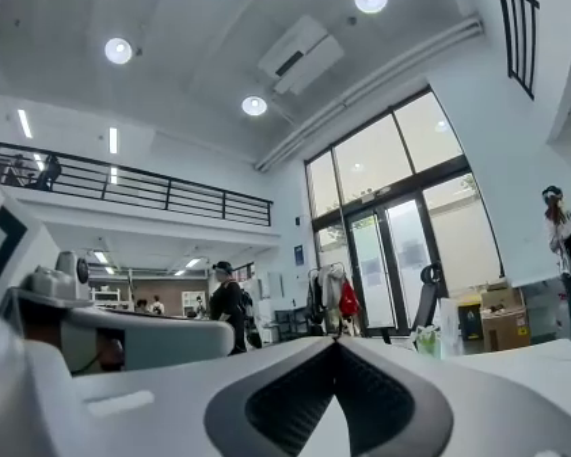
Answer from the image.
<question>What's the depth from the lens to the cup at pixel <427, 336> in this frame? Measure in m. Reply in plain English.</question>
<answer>It's about 0.51 m away.</answer>
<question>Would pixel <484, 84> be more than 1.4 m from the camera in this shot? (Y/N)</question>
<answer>Y.</answer>
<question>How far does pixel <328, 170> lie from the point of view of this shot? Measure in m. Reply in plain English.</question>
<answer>About 4.76 m from the camera.</answer>
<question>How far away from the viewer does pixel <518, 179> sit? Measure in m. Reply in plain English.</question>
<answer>Estimated at 1.50 m.</answer>
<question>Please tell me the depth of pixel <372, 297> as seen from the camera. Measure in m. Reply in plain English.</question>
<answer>It's about 3.43 m away.</answer>
